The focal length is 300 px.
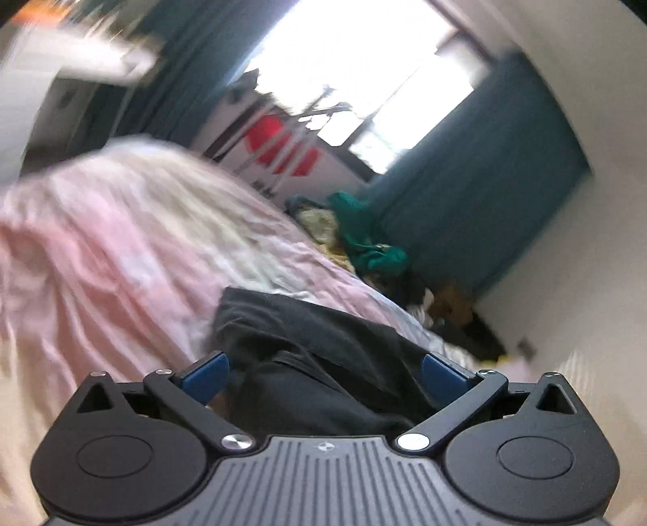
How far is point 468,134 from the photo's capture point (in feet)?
5.19

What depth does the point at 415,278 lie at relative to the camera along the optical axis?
1616mm

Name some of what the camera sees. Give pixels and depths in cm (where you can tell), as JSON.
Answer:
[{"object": "window", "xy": [356, 81]}, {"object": "pink bed cover", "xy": [101, 263]}, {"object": "rack", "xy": [283, 146], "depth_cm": 133.3}, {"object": "black corduroy garment", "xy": [316, 356]}]

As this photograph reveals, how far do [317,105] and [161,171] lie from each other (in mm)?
923

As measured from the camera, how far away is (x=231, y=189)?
632 millimetres

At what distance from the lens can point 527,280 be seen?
1841mm

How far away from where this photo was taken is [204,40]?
1.28 metres

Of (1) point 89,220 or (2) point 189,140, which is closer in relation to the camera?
(1) point 89,220

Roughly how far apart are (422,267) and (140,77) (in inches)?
85.02

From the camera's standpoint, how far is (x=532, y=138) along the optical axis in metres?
1.56

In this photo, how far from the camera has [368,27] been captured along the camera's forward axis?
4.866 ft

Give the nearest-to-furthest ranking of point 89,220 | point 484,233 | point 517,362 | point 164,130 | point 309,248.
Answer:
point 89,220
point 309,248
point 517,362
point 164,130
point 484,233

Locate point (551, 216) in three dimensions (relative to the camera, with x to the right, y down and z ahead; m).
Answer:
(1.773, -0.501, 1.807)

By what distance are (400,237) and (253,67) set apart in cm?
151.3

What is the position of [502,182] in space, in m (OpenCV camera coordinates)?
(1.212, -0.670, 1.707)

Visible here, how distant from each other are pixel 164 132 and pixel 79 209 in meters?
1.63

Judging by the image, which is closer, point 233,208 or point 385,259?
point 233,208

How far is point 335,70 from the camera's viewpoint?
1.63 meters
